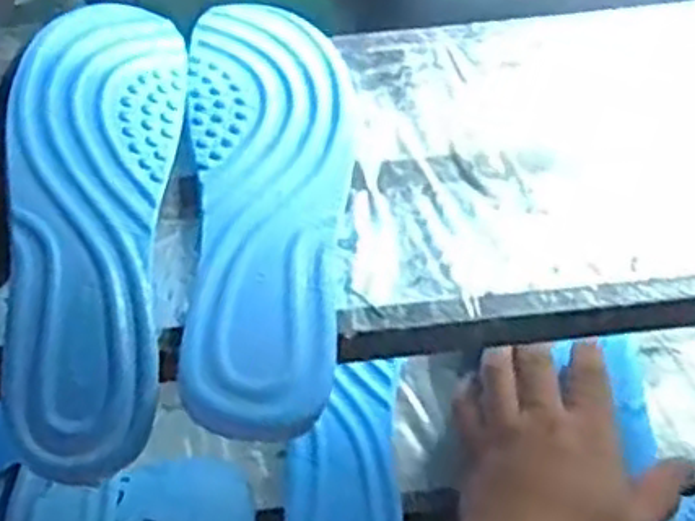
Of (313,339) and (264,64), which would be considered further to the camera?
(264,64)

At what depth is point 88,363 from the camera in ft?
1.18

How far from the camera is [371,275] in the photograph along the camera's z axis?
0.41 metres

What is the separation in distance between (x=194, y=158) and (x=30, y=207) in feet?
0.28

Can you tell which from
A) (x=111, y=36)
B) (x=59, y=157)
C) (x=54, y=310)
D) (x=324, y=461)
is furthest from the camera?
(x=324, y=461)

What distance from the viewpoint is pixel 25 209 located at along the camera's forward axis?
0.39 metres

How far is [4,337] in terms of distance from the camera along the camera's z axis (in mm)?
360

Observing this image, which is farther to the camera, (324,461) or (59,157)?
(324,461)

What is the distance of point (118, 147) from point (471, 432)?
251 mm

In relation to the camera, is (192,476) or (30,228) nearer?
(30,228)

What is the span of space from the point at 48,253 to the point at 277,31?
190 millimetres

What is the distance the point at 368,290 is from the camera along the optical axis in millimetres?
401

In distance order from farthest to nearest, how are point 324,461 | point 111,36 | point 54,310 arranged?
point 324,461
point 111,36
point 54,310

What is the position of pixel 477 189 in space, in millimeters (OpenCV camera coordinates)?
(60, -34, 443)

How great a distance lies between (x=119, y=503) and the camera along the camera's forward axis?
20.40 inches

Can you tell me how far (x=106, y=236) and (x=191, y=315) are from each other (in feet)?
0.18

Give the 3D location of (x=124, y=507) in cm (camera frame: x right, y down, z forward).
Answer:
(-12.9, 14.1, 51.8)

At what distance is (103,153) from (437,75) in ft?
0.61

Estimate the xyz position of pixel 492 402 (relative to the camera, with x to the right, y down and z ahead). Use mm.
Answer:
(76, 76, 521)

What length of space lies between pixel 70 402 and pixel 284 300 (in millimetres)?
96

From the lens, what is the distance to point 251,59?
47.6 centimetres

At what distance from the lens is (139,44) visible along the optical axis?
46.6 centimetres

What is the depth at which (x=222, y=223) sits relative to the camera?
41.1 cm
